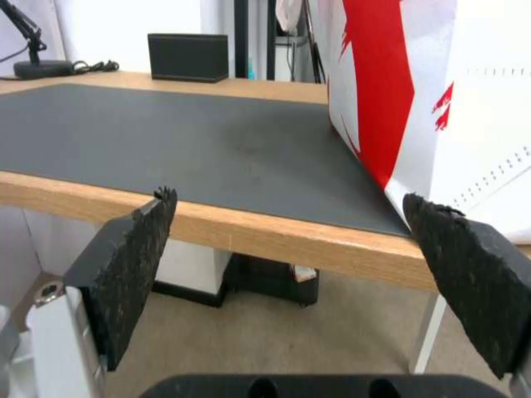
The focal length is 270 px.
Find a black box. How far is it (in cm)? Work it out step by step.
Position in the image: (180, 57)
Endpoints: (150, 57), (227, 58)
Apparent size = sqrt((227 - 150)^2 + (58 - 57)^2) = 77 px
True size: about 22.2 cm
Distance = focal length * true size / apparent size = 270 * 22.2 / 77 = 77.8 cm
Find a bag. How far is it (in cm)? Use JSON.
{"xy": [428, 76], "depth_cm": 17.0}
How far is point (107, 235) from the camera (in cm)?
9.2
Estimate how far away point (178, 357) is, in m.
1.090
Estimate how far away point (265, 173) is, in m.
0.289
